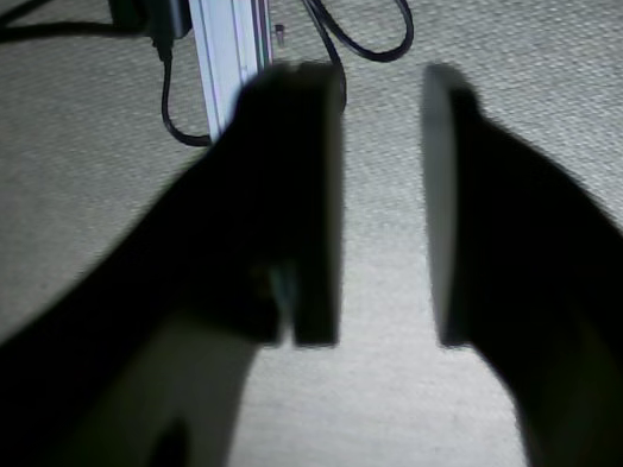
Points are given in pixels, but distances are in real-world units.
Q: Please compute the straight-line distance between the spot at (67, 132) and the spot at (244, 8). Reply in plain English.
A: The estimated distance from the spot at (244, 8) to the spot at (67, 132) is 445 mm.
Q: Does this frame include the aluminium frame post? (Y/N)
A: Y.
